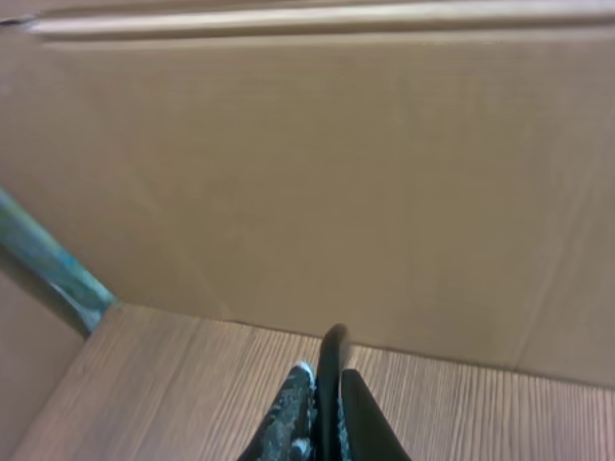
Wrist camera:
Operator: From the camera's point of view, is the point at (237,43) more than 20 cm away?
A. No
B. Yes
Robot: B
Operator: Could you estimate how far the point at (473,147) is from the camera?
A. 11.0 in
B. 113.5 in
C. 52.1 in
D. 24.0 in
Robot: A
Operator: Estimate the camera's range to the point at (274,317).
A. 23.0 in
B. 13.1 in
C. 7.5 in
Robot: A
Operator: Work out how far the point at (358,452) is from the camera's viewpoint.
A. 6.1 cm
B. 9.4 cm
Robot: A
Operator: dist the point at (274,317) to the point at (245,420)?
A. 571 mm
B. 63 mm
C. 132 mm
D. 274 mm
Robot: C
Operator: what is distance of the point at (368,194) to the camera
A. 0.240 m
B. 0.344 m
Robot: B
